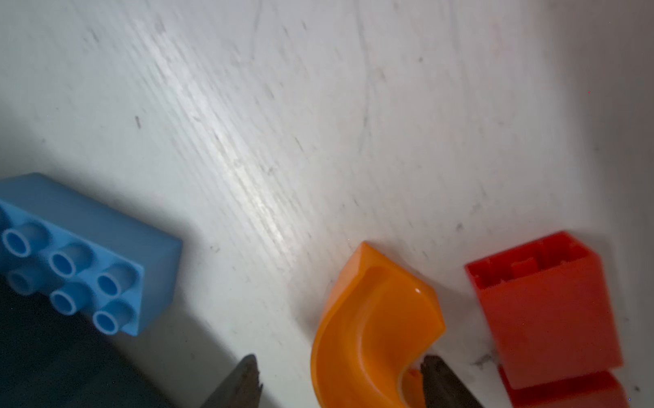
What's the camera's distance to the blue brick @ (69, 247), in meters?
0.09 m
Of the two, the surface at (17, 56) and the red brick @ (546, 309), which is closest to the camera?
the red brick @ (546, 309)
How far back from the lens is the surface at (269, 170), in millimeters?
93 mm
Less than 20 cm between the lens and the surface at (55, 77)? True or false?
true
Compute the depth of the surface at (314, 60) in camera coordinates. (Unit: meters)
0.08 m
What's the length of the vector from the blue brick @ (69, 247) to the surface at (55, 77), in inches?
2 in
